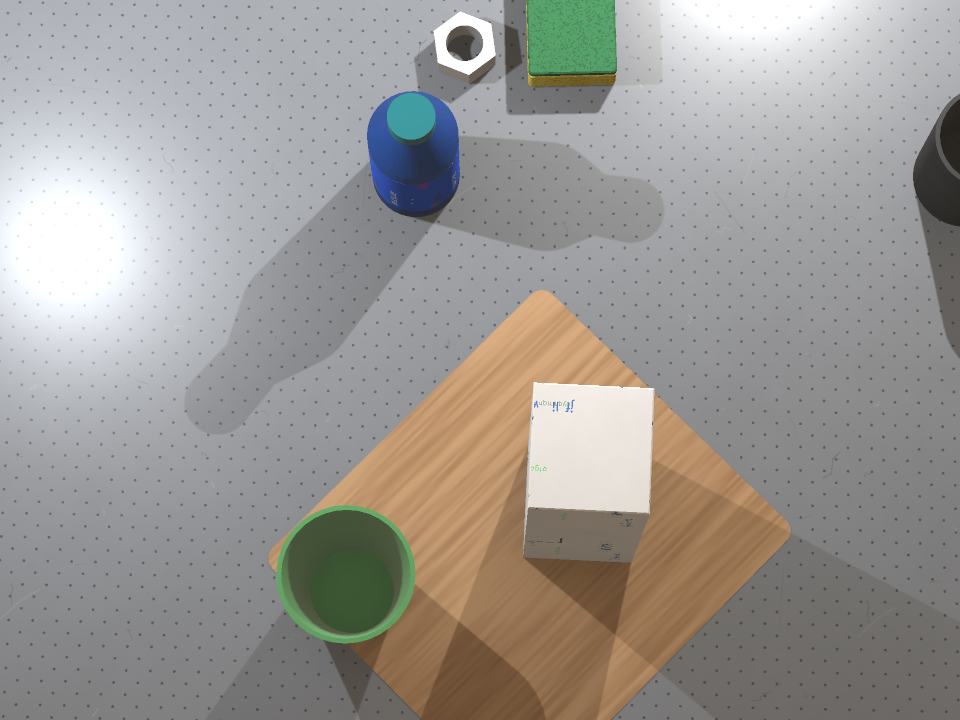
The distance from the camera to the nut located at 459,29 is 1.87 m.
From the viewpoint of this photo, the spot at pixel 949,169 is 1.77 m away.
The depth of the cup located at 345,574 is 1.80 m.
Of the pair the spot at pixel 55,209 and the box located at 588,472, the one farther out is the spot at pixel 55,209.
